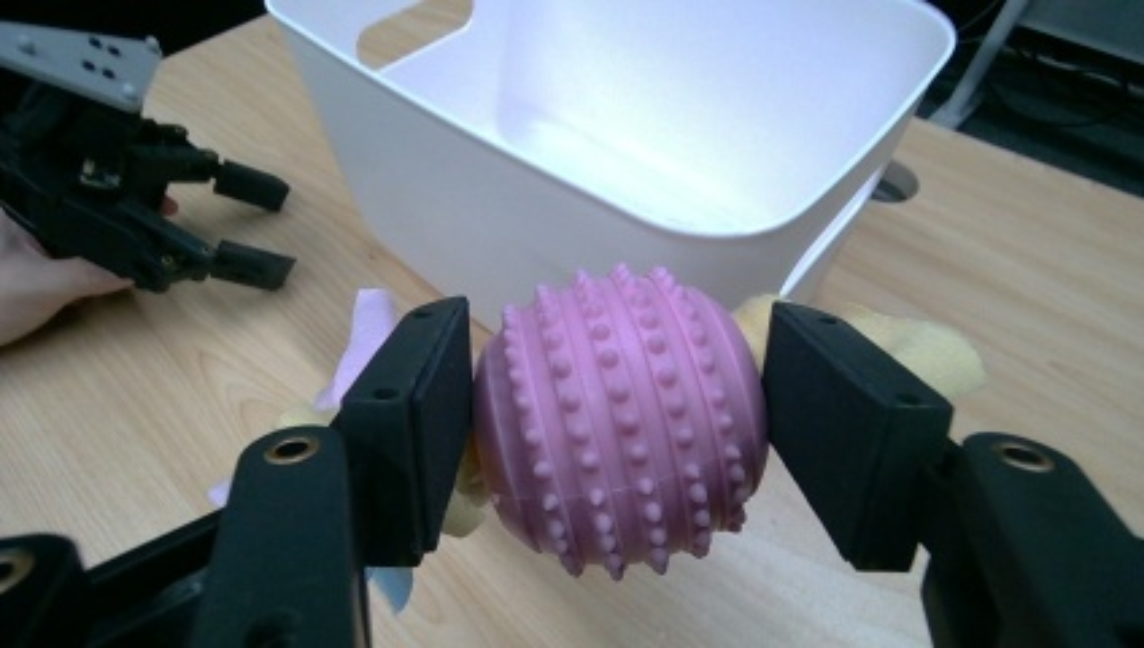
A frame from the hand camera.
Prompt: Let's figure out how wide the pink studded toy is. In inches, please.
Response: 1.9 inches, roughly.

